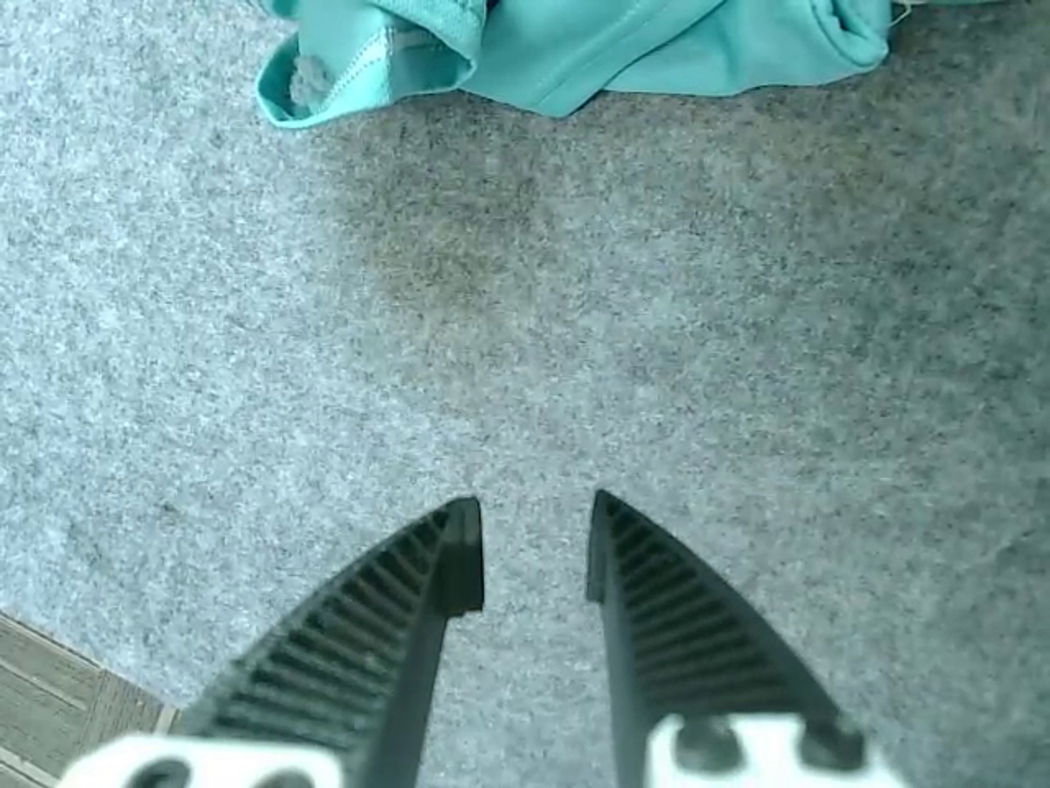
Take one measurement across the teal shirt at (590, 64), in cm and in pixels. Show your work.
Real size ≈ 17.0 cm
Opposite edges: (264, 64), (878, 64)
Apparent size = 878 − 264 = 614 px
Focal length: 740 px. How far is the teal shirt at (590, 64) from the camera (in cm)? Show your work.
Depth = focal length × real size / apparent size = 740 × 17.0 / 614 = 20.5 cm
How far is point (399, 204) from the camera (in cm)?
26.8
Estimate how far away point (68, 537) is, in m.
0.307
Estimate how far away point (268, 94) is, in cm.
21.7
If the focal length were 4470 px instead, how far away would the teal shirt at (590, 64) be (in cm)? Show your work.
Depth = focal length × real size / apparent size = 4470 × 17.0 / 614 = 123.8 cm
